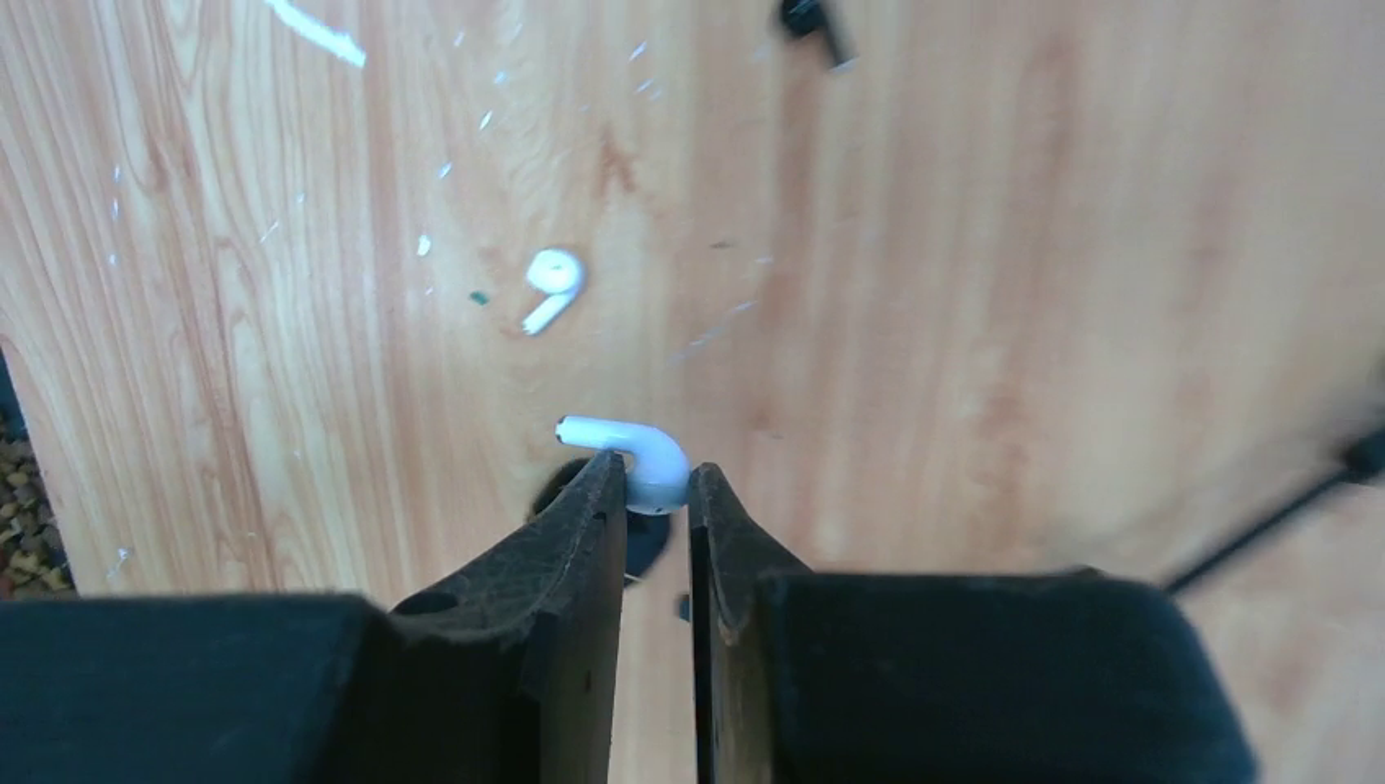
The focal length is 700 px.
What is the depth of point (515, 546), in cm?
9.6
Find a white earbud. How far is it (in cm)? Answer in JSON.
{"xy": [556, 276], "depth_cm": 24.6}
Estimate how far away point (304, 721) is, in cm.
3.0
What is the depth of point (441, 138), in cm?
22.9
